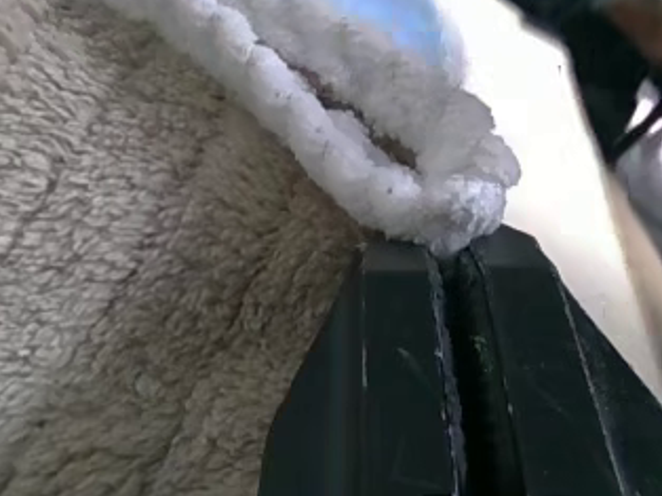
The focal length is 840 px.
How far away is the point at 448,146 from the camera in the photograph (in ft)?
0.307

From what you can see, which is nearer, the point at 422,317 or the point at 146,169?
the point at 422,317

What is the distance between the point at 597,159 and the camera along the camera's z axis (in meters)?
0.443

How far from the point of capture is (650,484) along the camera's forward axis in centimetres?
6.2

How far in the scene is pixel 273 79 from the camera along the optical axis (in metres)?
0.096

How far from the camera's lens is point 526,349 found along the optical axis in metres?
0.069

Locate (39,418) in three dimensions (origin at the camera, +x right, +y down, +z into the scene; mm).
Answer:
(-32, 19, 95)

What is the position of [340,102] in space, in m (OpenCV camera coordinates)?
(0.001, -0.017, 0.098)

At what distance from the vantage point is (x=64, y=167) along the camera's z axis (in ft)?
0.326

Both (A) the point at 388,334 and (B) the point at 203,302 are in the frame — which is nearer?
(A) the point at 388,334

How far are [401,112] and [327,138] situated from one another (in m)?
0.010

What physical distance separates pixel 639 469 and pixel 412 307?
23 millimetres

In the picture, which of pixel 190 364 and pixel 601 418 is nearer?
pixel 601 418

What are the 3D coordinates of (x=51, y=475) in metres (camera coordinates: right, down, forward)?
(-0.030, 0.025, 0.093)

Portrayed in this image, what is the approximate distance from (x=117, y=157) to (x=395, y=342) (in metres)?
0.048

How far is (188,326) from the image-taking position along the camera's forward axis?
9.8 cm

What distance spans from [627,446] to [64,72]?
0.076 metres

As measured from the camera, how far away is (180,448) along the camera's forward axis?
9.5 cm

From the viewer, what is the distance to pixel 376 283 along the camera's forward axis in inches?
3.02

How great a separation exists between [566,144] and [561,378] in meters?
0.394
